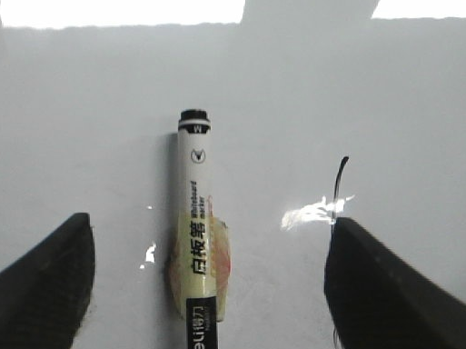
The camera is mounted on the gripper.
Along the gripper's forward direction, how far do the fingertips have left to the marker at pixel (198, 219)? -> 6.3 cm
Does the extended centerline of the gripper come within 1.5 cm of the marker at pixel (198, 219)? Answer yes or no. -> no
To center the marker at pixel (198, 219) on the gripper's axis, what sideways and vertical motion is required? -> 0.5 cm to the left; 3.3 cm down
